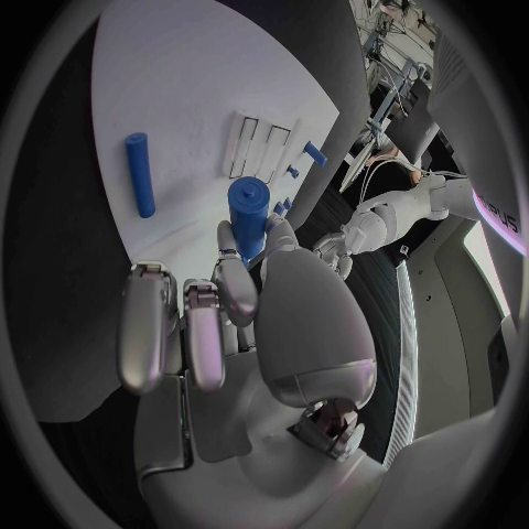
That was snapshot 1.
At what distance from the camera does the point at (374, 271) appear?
158.4 cm, roughly.
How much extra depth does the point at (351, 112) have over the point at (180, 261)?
Around 9.4 cm deeper.
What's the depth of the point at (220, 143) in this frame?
About 12.2 cm from the camera.
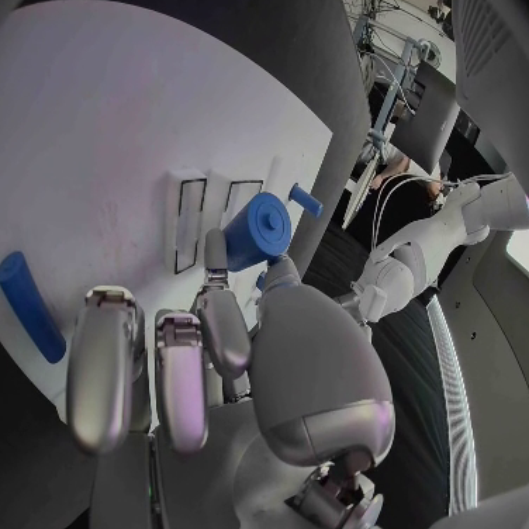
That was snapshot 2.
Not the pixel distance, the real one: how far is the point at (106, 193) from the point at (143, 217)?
Around 2.7 cm.
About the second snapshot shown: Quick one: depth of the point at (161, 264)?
About 12.3 cm from the camera.
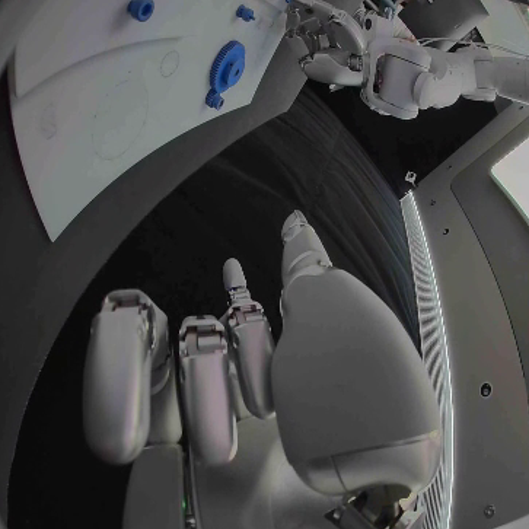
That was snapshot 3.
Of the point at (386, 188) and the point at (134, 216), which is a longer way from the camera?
That would be the point at (386, 188).
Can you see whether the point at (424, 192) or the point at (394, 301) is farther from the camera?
The point at (424, 192) is the farther one.
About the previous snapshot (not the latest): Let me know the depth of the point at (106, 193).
Approximately 7.0 cm.
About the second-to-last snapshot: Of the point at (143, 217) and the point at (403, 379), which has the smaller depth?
The point at (143, 217) sits closer.
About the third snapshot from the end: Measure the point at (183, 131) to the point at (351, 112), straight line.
Around 44.5 cm.
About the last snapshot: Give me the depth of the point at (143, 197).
The depth is 26.4 cm.
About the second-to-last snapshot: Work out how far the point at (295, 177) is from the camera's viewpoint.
Around 24.1 cm.
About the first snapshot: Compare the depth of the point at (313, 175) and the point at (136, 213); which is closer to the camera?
The point at (136, 213), it seems.
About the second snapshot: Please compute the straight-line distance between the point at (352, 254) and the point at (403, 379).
Looks like 123.8 cm.
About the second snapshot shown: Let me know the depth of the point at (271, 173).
That's 19.1 cm.
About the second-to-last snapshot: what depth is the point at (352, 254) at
Somewhere near 207.8 cm.
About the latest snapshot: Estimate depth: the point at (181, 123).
23.2 cm, roughly.
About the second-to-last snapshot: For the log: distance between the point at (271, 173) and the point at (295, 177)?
Approximately 6.2 cm.
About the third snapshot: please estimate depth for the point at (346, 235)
It's about 111.0 cm away.
